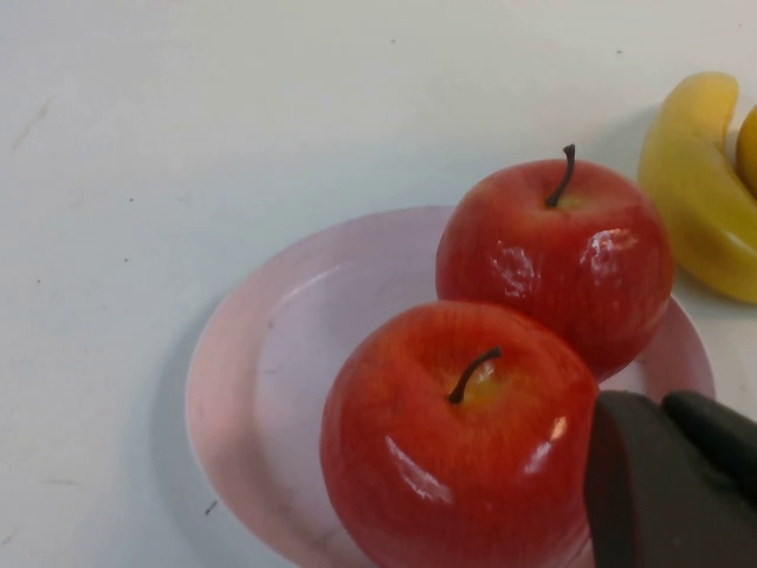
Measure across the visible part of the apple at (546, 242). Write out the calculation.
Real size: about 7.5 cm
Edges: (462, 199), (666, 304)
Size in the image = sqrt((666 - 462)^2 + (304 - 199)^2) = 229 px
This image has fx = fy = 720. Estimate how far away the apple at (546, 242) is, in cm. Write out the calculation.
Distance = focal length * real size / size in the image = 720 * 7.5 / 229 = 23.6 cm
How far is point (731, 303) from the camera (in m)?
0.300
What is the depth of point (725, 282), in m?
0.291
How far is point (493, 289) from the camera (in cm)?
22.7
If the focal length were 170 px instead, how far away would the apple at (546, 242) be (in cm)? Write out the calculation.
Distance = focal length * real size / size in the image = 170 * 7.5 / 229 = 5.6 cm
